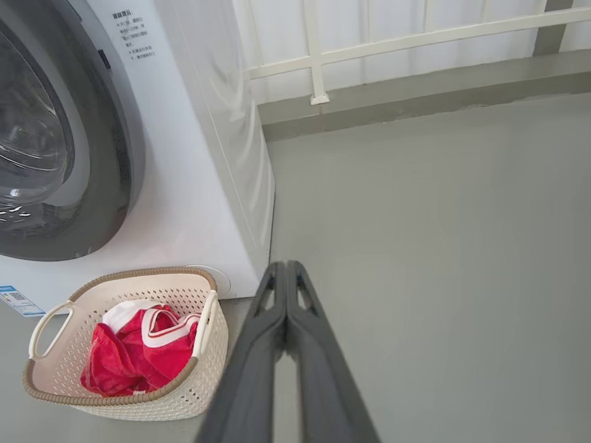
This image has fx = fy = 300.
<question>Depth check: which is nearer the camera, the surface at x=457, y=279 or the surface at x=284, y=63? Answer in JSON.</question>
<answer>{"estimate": "surface at x=457, y=279"}</answer>
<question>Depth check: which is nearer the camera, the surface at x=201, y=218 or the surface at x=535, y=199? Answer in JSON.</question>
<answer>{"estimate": "surface at x=201, y=218"}</answer>
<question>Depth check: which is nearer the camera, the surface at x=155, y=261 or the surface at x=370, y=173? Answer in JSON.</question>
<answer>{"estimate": "surface at x=155, y=261"}</answer>
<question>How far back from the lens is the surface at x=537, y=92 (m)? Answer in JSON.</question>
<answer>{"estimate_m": 1.127}</answer>
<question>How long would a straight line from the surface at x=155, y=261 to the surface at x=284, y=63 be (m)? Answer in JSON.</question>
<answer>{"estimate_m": 1.006}</answer>
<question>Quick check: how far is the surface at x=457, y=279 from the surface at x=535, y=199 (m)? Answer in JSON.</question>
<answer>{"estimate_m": 0.320}</answer>
